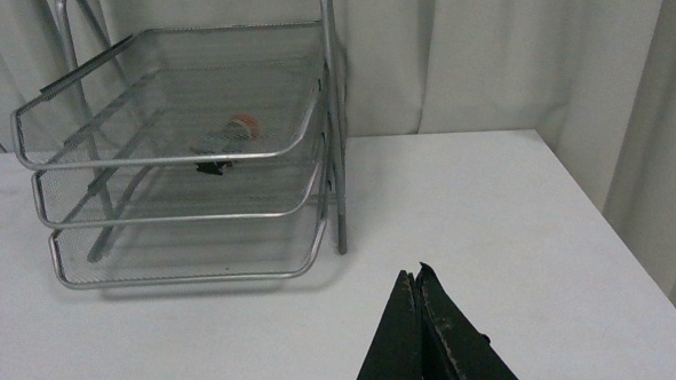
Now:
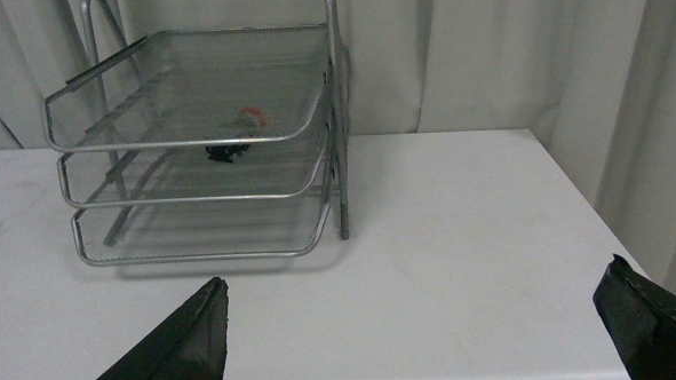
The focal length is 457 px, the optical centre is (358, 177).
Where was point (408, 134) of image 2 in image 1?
[409, 135]
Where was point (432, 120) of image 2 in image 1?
[434, 121]
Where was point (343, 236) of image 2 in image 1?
[341, 250]
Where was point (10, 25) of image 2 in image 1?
out of view
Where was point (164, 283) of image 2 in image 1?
[150, 304]
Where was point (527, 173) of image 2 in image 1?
[535, 179]
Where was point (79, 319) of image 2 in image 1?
[59, 347]
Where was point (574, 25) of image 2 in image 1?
[585, 22]
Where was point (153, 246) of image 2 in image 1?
[140, 262]
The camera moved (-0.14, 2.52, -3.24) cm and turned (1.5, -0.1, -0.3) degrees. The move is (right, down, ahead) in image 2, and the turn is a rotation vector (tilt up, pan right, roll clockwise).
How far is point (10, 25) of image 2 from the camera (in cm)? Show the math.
Match in image 1: out of view, so can't triangulate
Estimated depth ≈ 63.8 cm
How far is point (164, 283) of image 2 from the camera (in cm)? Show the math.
Match in image 1: (150, 304)
Lens distortion: small
Without the rotation = (150, 304) rotated by (-1.5, 0.1, 0.3) degrees = (149, 316)
Shift in y = 316 - 283 = 33 px
Pixels from centre = 316 - 177 = 139 px
Depth = (focal length * move down - pixels from centre * move ahead) / shift = (457 * 2.52 - 139 * (-3.24)) / 33 = (1151.64 - (-450.36)) / 33 = 1602 / 33 = 48.5 cm
